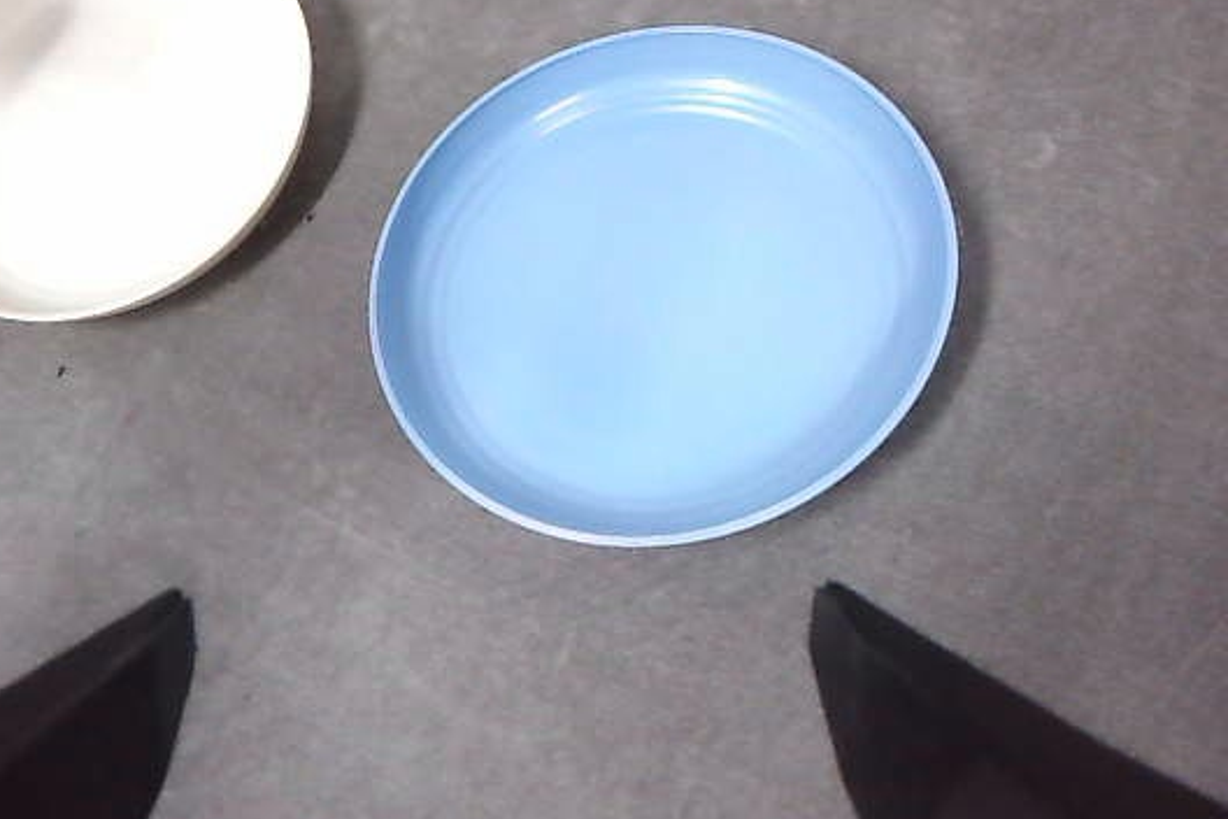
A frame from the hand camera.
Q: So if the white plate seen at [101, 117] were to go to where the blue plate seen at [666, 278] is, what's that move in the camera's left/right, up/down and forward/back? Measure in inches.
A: Right: 9.7 inches, down: 3.3 inches, back: 4.3 inches.
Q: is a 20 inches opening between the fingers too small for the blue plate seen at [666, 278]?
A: No.
